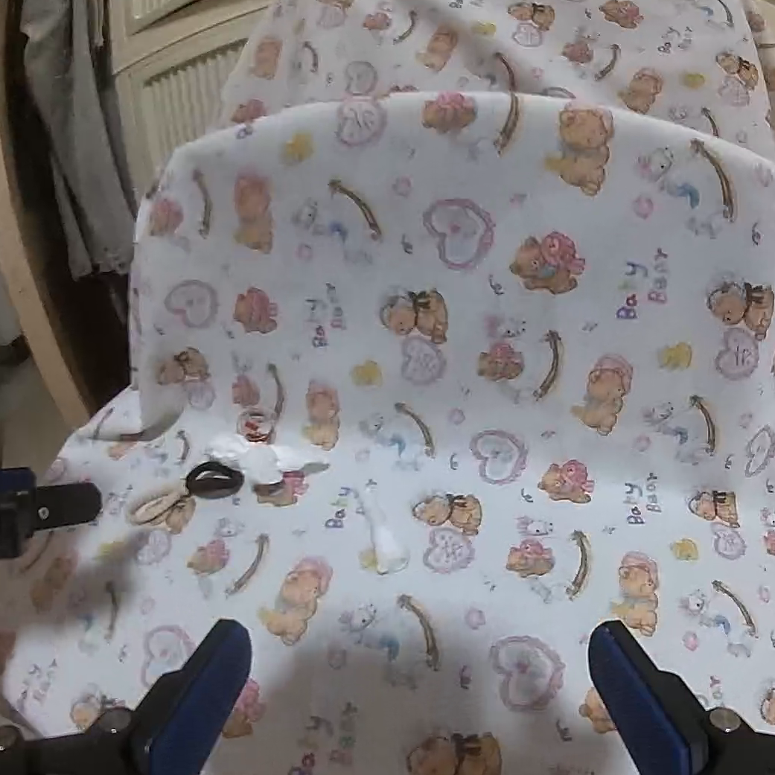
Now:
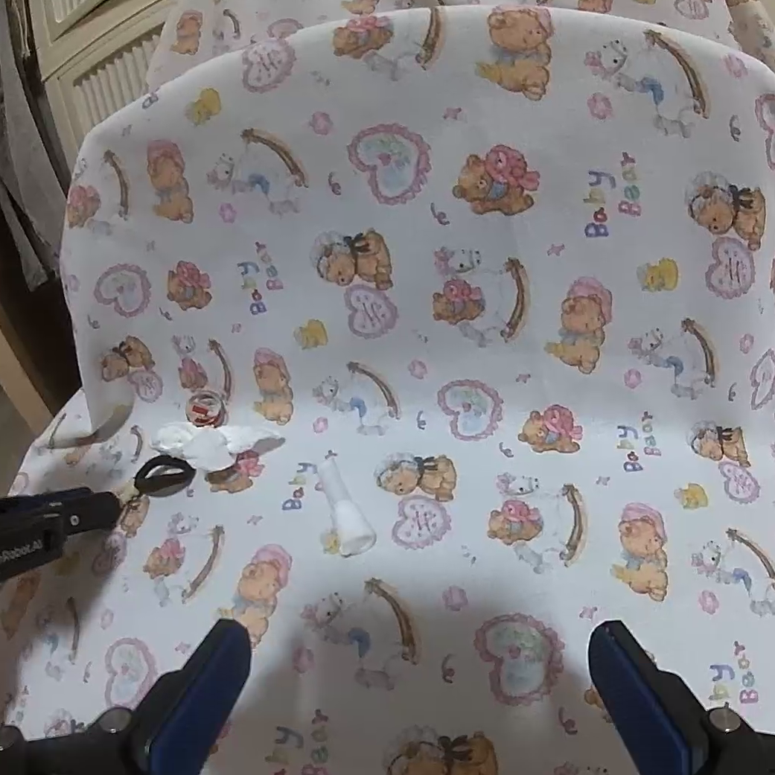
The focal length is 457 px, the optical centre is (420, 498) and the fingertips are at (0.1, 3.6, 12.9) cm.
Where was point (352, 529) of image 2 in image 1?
[389, 551]
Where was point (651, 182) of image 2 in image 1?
[678, 276]
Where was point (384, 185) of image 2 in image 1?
[451, 251]
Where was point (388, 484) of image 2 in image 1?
[421, 515]
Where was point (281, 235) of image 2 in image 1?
[351, 281]
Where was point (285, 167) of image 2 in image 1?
[364, 221]
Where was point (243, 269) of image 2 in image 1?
[311, 305]
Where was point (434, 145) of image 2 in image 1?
[499, 223]
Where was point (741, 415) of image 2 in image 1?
[735, 482]
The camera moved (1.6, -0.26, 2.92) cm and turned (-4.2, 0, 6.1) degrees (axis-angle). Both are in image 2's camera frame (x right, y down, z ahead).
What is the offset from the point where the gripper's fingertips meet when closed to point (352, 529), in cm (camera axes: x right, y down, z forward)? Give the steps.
Same point in image 1: (389, 551)
Lens distortion: small
Corrected for the turn = (389, 551) rotated by (4.2, 0, -6.1) degrees = (393, 520)
Parallax in x = 393 - 352 = 41 px
Pixels from centre = 393 - 420 = -27 px
Depth = (focal length × move right - pixels from centre × move ahead) / parallax = (457 × 1.6 - (-27) × 2.92) / 41 = (731.2 - (-78.84)) / 41 = 810.04 / 41 = 19.8 cm
Right of the camera = (x - centre x) × depth / focal length = (352 - 420) × 19.8 / 457 = -2.9 cm
Down from the camera = (y - centre y) × depth / focal length = (529 - 498) × 19.8 / 457 = 1.3 cm
Offset = (right, down, depth) - fingertips = (-2.9, 1.3, 19.8) - (0.1, 3.6, 12.9) = (-3.0, -2.3, 6.9) cm
Would the fingertips close on that exact spot? no
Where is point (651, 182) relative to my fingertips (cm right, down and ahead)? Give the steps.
Same point in image 1: (678, 276)
Lens distortion: too large to triangulate
Depth by eye ≈ 12.9 cm
Right of the camera ≈ 9.0 cm
Down from the camera ≈ -12.3 cm
Offset = (right, down, depth) - fingertips = (9.0, -12.3, 12.9) - (0.1, 3.6, 12.9) = (8.9, -15.9, 0.0) cm
Would the fingertips close on that exact spot? no
